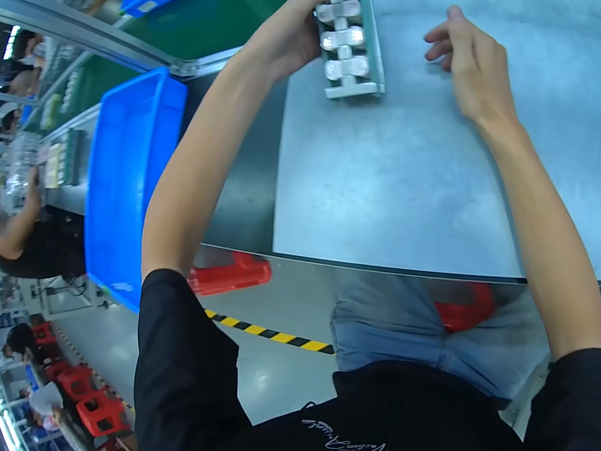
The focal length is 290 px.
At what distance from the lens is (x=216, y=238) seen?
17.44 inches

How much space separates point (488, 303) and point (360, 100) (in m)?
0.692

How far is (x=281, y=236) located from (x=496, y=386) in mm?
473

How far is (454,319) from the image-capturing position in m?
0.561

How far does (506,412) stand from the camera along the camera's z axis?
398mm

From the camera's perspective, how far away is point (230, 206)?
43.4cm

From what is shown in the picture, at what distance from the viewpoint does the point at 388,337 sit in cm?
46.9

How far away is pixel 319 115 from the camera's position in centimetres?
34.0

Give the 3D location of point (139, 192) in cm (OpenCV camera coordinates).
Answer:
(-27.8, -5.1, 44.1)

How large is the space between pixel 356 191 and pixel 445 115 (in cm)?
13.4

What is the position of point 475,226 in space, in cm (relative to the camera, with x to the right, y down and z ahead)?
(18.2, 0.3, 26.7)

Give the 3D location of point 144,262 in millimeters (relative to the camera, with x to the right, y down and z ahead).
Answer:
(-175, 42, 290)

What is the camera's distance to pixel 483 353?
0.414 m

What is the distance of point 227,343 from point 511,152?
373mm

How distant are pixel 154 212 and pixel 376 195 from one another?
0.240 m

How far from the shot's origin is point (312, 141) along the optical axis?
0.347m

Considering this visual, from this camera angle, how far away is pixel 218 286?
3.744 feet
